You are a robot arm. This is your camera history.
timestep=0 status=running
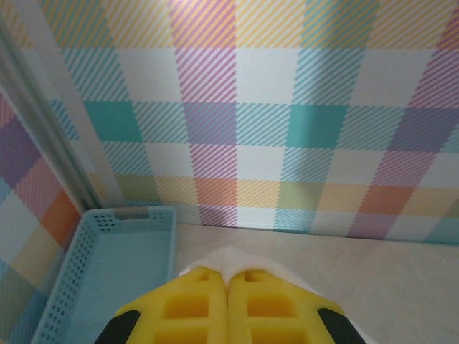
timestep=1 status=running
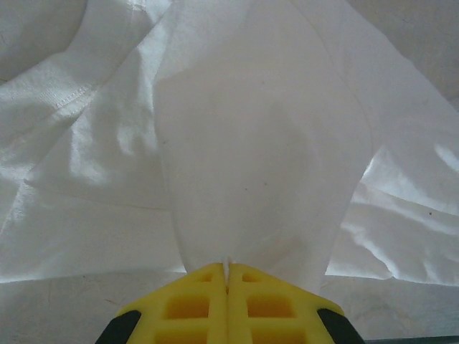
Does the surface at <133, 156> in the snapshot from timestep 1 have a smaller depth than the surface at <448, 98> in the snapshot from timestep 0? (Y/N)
Y
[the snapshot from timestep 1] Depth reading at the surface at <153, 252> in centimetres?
19.5 centimetres
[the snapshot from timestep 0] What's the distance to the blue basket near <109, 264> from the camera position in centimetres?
61.8 centimetres
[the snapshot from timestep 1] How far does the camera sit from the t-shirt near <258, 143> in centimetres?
20.5 centimetres
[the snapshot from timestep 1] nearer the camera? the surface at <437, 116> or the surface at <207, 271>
the surface at <207, 271>
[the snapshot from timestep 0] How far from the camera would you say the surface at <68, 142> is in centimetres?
53.8 centimetres
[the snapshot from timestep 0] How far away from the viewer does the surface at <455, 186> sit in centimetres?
52.7 centimetres
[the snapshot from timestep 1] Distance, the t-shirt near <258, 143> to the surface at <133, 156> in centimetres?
8.7 centimetres
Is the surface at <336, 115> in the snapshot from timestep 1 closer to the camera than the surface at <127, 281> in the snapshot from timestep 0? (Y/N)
Y
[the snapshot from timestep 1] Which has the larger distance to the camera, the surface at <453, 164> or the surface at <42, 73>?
the surface at <453, 164>
